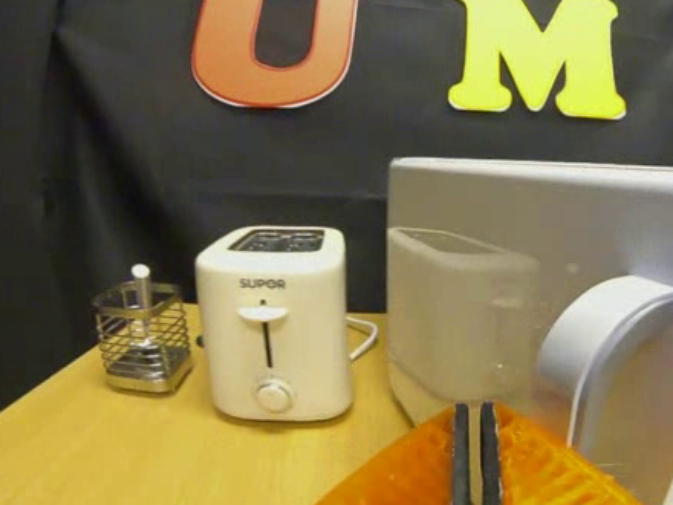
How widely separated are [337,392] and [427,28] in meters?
0.655

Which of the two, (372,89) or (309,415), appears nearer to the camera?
(309,415)

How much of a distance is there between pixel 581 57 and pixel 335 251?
2.134 ft

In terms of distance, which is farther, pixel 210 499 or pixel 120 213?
pixel 120 213

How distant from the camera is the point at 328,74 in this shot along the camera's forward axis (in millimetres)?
732

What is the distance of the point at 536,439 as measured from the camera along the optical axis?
0.116 meters

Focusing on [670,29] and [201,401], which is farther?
[670,29]

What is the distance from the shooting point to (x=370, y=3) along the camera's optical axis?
0.715 meters

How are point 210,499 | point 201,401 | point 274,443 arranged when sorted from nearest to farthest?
point 210,499 → point 274,443 → point 201,401

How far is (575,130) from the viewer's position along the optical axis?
737mm

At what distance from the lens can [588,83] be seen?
723 mm

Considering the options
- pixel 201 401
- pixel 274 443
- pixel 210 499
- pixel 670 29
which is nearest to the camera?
pixel 210 499

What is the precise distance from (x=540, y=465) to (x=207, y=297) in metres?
0.304

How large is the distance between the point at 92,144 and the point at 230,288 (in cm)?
54.8

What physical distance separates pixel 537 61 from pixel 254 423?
0.748 metres

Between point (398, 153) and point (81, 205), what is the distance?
1.794 ft

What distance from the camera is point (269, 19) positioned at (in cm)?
71.6

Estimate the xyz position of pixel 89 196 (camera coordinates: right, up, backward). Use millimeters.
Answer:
(-427, 88, -752)

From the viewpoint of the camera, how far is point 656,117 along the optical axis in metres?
0.717

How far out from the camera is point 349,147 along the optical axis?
747mm

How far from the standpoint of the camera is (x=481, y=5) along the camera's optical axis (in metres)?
0.711

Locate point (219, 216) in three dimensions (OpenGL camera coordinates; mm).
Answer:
(-188, 59, -760)

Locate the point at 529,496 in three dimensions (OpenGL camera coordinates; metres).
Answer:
(0.038, -0.063, -0.091)
